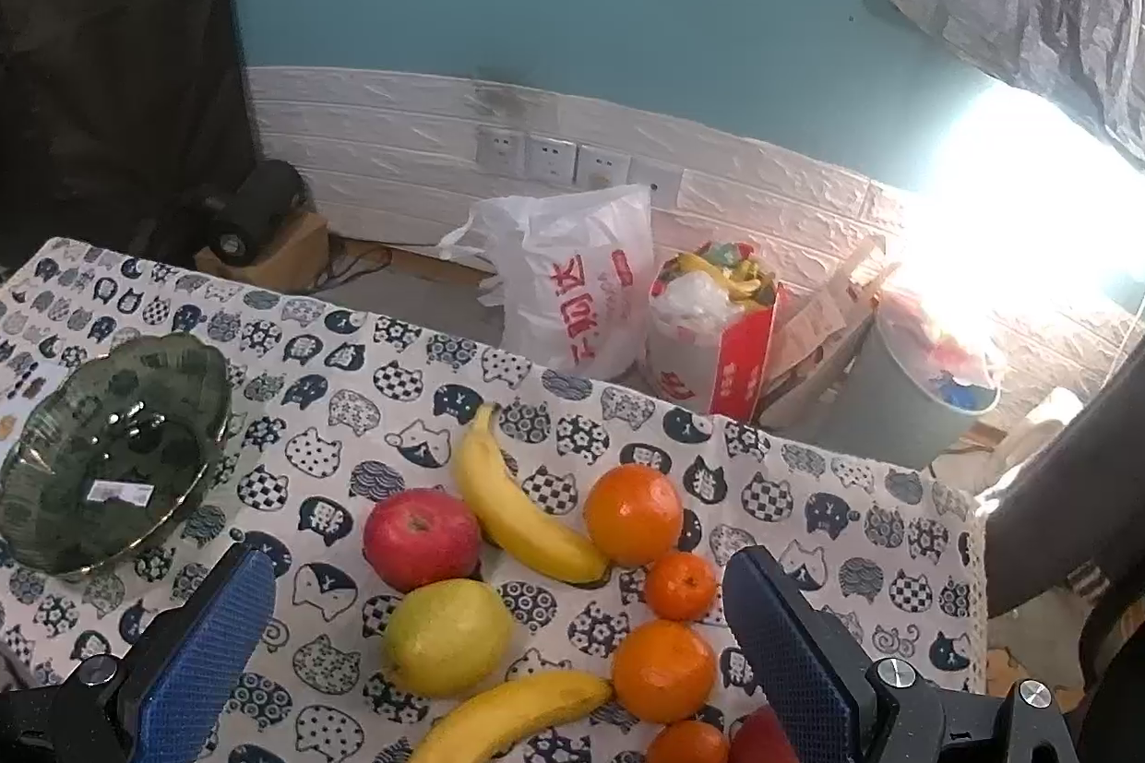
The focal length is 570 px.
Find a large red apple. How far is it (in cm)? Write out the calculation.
Position in the image: (420, 539)
Edges: (364, 552), (477, 522)
Apparent size = √((477 - 364)² + (552 - 522)²) = 117 px
Actual size ≈ 7.3 cm
Depth = focal length · actual size / apparent size = 570 · 7.3 / 117 = 35.6 cm
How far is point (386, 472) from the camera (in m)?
0.412
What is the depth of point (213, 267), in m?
1.004
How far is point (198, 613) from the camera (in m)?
0.084
